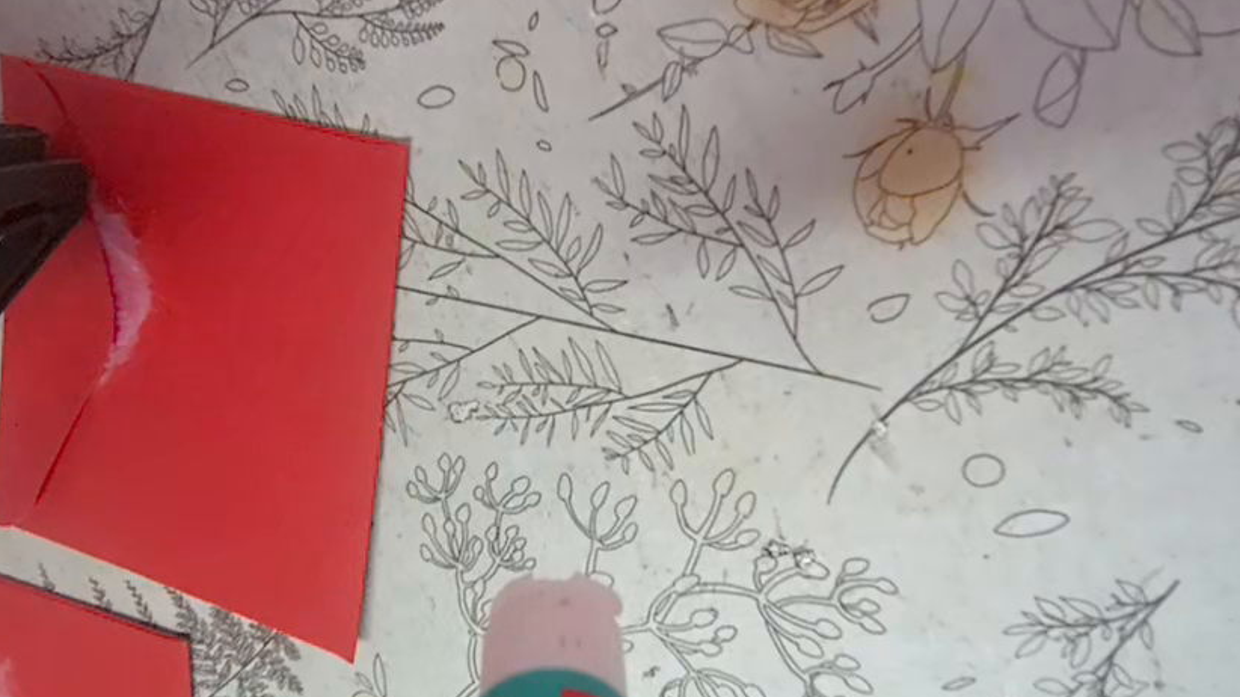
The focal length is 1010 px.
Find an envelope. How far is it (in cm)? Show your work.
Pixel: (196, 334)
Edges: (158, 581), (207, 99)
Apparent size = sqrt((207 - 158)^2 + (581 - 99)^2) = 484 px
Physical size ≈ 10.7 cm
Distance from the camera = focal length * physical size / apparent size = 1010 * 10.7 / 484 = 22.3 cm
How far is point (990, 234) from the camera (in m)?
0.164
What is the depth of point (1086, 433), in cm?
16.6
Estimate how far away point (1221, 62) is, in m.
0.148
